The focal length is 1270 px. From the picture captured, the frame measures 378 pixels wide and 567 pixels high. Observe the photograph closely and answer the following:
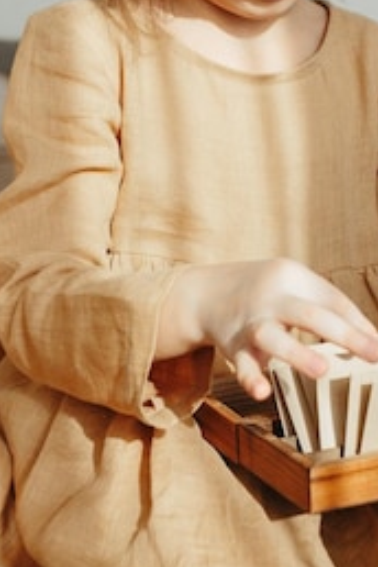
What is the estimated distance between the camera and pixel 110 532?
28.3 inches

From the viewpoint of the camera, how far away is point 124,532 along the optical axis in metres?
0.72

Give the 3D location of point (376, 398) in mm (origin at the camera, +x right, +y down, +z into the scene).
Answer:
(101, 62, 685)

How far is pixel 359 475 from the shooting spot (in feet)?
2.28

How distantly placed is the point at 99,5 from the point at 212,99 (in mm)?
112

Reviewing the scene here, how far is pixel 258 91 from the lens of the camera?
39.2 inches

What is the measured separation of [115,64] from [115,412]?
28 cm

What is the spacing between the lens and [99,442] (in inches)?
31.6

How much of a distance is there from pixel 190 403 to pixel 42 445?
108 millimetres

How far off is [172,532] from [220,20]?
0.46 metres

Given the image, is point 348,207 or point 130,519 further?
point 348,207

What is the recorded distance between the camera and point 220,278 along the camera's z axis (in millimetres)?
728

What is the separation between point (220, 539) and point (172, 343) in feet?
0.38

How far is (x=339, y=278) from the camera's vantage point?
0.99m

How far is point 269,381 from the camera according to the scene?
722 millimetres

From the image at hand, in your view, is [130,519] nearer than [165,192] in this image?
Yes

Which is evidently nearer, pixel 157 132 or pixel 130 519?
pixel 130 519

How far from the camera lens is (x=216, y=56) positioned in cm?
100

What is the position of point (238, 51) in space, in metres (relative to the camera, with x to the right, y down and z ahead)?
(0.04, -0.19, 1.01)

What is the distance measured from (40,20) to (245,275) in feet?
1.09

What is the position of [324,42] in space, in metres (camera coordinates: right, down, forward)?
(0.11, -0.20, 1.04)
